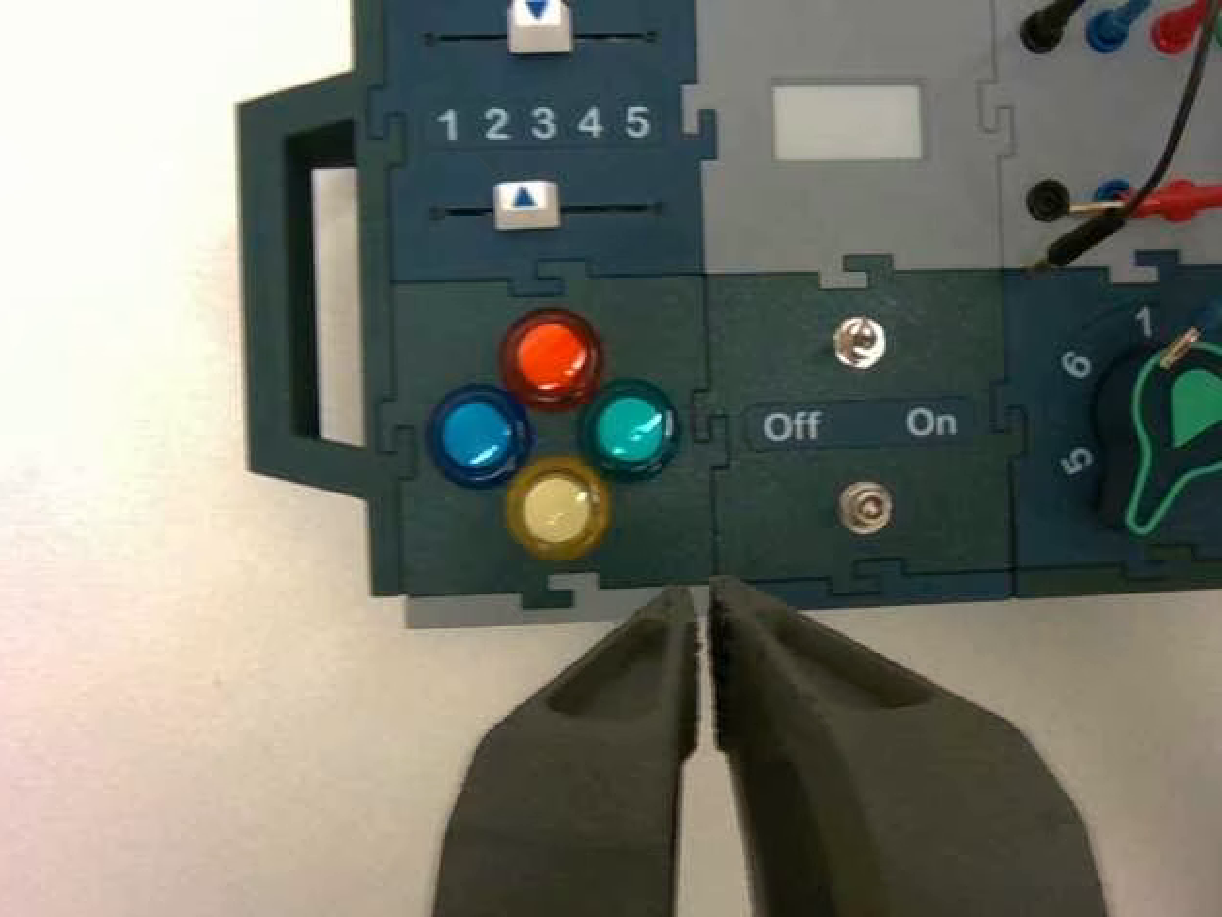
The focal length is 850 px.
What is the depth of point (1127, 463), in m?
0.266
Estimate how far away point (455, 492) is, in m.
0.270
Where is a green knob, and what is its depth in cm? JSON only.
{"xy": [1189, 434], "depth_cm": 26.2}
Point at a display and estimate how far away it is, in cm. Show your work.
Position in the image: (846, 123)
Endpoints: (774, 123), (921, 123)
Apparent span = 921 - 774 = 147 px
Physical span ≈ 5.0 cm
Depth = focal length * physical span / apparent span = 850 * 5.0 / 147 = 28.9 cm
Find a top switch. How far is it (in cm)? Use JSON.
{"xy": [859, 344], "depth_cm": 27.7}
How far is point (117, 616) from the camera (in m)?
0.309
